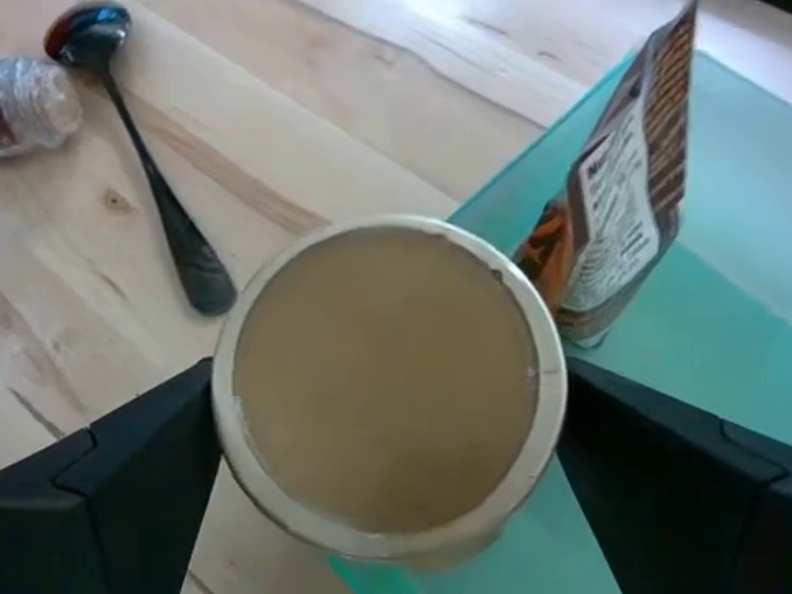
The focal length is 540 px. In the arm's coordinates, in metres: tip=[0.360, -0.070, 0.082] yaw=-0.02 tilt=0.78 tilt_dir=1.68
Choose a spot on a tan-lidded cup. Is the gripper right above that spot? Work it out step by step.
Tan-lidded cup: at (388, 388)
Where the gripper would land: (399, 385)
Gap right in the picture ≈ -0.002 m
Gap up in the picture ≈ -0.006 m
Picture right, in the arm's axes = (cos(yaw), sin(yaw)) = (cos(-0.02), sin(-0.02)) = (1.000, -0.020)
Picture up, in the arm's axes = (-sin(yaw), cos(yaw)) = (0.020, 1.000)
Move = gap right × picture right + gap up × picture up = -0.002 × (1.000, -0.020) + (-0.006) × (0.020, 1.000) = (-0.002, -0.006) m
Goal = tip + move = (0.360, -0.070) + (-0.002, -0.006) = (0.358, -0.076) m
Distance to move = √((-0.002)² + (-0.006)²) = 0.006 m
Lined up (within 0.02 m)? 0.006 < 0.02, so yes
